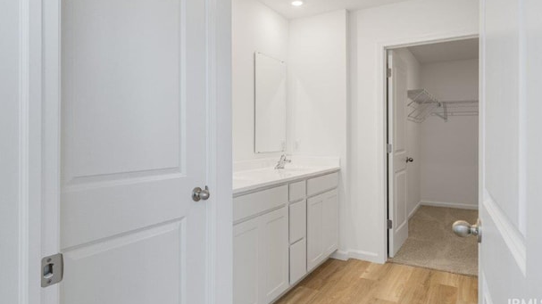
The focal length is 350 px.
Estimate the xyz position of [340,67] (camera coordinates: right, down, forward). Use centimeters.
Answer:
(68, -83, 347)

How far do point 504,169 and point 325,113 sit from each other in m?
3.01

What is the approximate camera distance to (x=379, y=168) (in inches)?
134

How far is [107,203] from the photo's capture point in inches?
42.9

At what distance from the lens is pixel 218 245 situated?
1.51 metres

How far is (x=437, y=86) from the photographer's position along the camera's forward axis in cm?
592

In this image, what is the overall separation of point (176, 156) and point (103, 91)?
14.4 inches

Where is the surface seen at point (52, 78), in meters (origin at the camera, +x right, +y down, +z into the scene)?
(-0.54, -0.18, 0.86)

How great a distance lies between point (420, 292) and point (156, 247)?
2.28 m

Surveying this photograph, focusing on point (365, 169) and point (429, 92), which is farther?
point (429, 92)

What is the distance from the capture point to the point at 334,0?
3.23m

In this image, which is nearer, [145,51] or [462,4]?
[145,51]

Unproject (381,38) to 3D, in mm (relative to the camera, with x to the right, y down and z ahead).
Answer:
(1060, -1086, 3391)

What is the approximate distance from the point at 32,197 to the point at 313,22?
331cm

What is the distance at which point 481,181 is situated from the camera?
0.93 meters

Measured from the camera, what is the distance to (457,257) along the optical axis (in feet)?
11.5

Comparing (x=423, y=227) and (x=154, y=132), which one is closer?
(x=154, y=132)

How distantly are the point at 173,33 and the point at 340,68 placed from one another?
2.42 meters

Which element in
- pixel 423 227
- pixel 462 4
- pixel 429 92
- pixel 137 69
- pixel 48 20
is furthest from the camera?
pixel 429 92

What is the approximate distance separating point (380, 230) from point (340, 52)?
1.78 m

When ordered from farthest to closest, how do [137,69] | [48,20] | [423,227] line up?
1. [423,227]
2. [137,69]
3. [48,20]

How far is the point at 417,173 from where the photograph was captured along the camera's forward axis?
5843mm

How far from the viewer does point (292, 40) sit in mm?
3734
